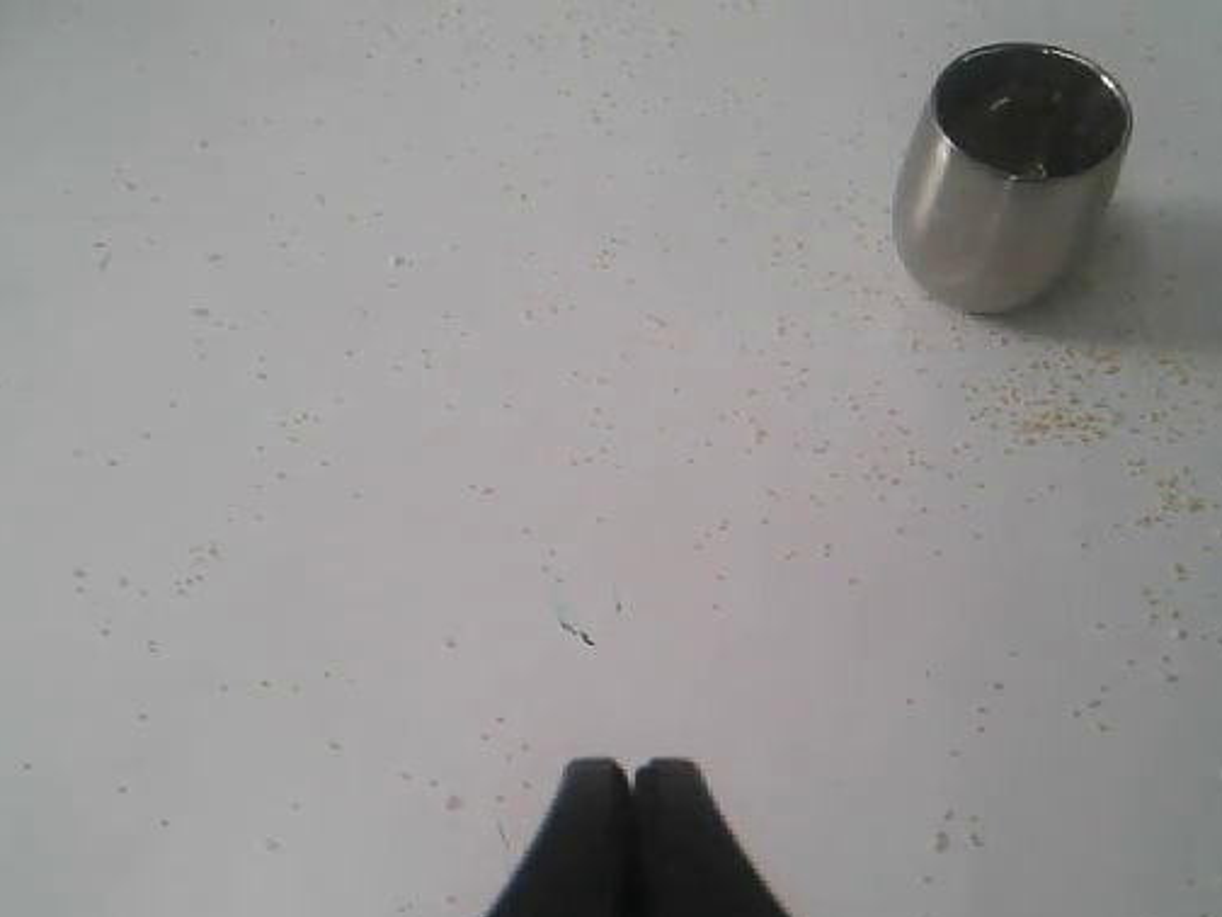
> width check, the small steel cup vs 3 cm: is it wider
yep
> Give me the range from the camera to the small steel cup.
~44.8 cm
